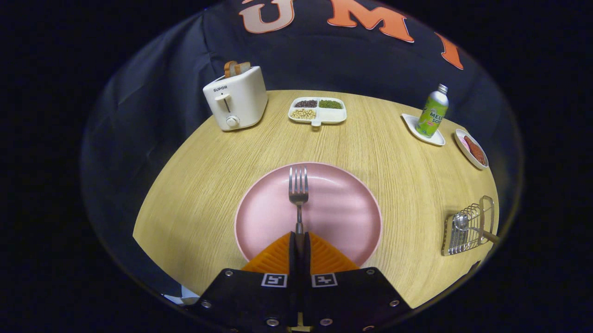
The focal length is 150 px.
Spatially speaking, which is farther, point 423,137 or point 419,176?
point 423,137

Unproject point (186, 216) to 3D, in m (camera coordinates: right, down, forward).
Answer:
(-0.214, 0.094, 0.216)

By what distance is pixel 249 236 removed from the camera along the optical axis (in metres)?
0.190

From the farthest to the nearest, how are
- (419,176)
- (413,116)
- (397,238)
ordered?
(413,116), (419,176), (397,238)

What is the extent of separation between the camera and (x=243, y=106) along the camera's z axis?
312mm

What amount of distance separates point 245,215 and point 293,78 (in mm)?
706

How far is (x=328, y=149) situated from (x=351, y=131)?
0.099m

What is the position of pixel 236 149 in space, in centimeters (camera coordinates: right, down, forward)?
(-15.1, -6.3, 32.9)

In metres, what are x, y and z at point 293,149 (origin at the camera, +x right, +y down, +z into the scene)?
(-0.014, -0.056, 0.316)

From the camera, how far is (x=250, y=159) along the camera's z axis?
303 millimetres

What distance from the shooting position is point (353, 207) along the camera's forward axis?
0.214 metres

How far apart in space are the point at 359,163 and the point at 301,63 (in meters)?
0.600

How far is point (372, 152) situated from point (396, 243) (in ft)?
0.693

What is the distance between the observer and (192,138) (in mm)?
384

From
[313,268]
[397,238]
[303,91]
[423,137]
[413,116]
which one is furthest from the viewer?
[303,91]

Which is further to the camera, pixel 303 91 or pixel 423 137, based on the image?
pixel 303 91

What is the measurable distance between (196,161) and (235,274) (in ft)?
1.120

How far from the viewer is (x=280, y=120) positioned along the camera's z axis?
1.302 ft

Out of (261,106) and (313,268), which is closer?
(313,268)

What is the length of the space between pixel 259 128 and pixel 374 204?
0.340m

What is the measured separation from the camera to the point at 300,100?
0.448 metres

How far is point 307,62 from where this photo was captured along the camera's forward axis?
500 millimetres

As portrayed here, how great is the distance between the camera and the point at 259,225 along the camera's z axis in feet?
0.670
